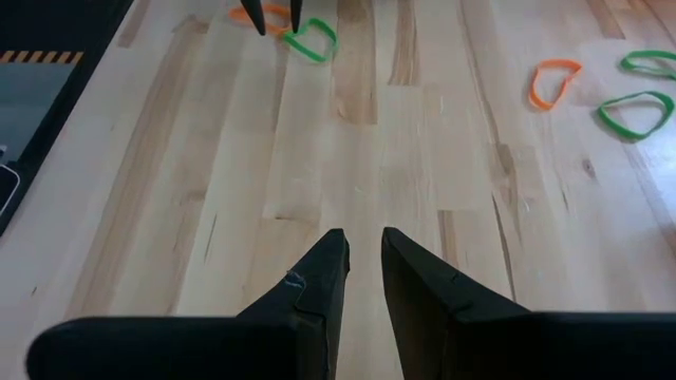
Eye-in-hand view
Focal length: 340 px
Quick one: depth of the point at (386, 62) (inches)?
~13.3 in.
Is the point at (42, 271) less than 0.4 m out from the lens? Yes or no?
Yes.
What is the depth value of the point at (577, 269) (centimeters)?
~23.5 cm.
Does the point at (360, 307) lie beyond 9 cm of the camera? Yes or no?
Yes.
